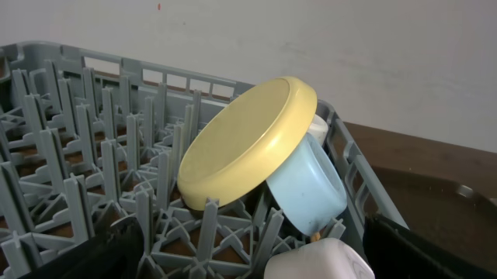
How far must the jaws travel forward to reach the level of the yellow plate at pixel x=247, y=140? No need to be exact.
13 centimetres
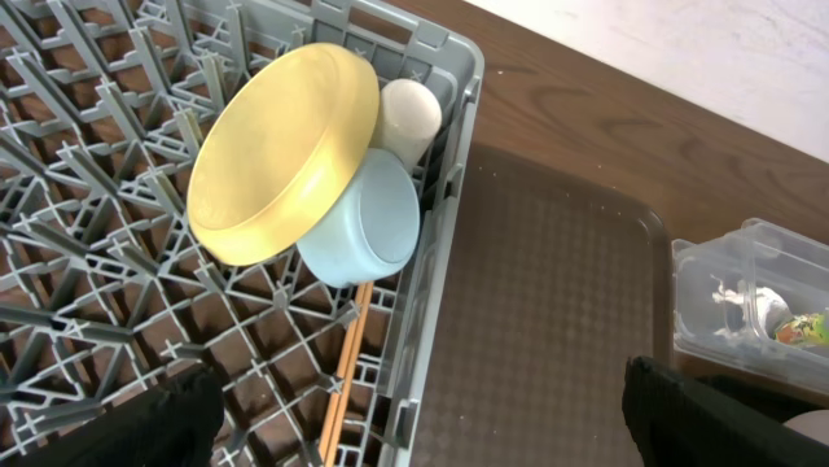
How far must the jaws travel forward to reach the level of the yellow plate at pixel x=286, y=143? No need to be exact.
20 centimetres
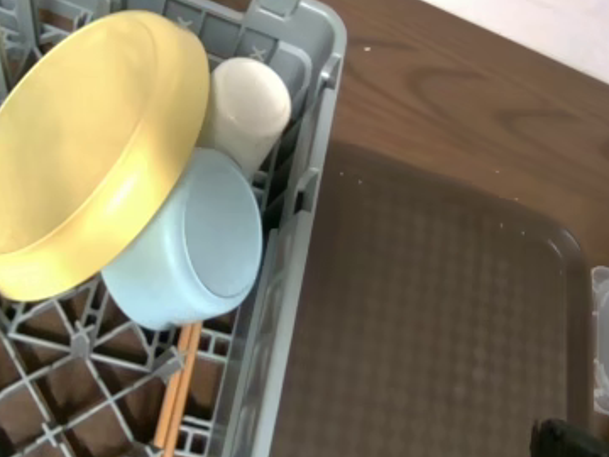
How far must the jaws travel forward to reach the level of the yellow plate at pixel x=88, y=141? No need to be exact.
20 centimetres
